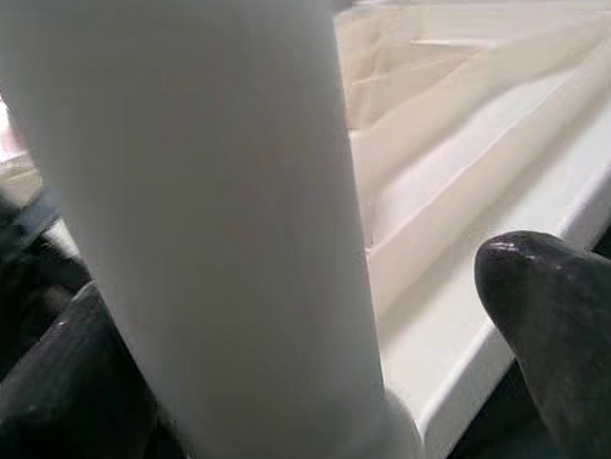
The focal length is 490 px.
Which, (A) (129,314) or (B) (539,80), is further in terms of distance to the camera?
(B) (539,80)

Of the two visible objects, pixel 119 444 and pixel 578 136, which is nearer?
pixel 119 444

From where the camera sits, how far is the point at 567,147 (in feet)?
0.87

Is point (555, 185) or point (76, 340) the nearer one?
point (76, 340)

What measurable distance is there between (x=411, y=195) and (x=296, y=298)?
0.20m

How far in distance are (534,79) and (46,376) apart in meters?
0.37

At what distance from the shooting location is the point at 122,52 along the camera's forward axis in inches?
1.72

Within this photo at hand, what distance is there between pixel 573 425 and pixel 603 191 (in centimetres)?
18.1

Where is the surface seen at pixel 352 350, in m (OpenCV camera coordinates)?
(0.006, 0.015, 0.062)

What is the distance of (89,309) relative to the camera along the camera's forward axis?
6.5cm

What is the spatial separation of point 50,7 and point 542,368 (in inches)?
3.02

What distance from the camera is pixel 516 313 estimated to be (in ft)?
0.26

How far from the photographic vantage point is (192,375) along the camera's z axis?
2.35 inches

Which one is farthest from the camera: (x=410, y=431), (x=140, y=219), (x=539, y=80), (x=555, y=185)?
(x=539, y=80)

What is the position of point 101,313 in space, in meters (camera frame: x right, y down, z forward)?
(-0.027, 0.011, 0.065)

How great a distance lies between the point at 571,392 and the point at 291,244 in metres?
0.04

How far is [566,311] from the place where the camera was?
0.07 meters

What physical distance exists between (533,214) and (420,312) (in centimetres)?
8.0

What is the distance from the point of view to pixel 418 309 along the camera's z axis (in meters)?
0.18

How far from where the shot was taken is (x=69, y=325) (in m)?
0.06

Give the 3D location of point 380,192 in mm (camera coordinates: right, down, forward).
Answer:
(39, -19, 254)

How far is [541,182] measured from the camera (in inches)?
9.44

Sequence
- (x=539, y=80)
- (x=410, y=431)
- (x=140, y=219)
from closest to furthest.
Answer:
(x=140, y=219) < (x=410, y=431) < (x=539, y=80)
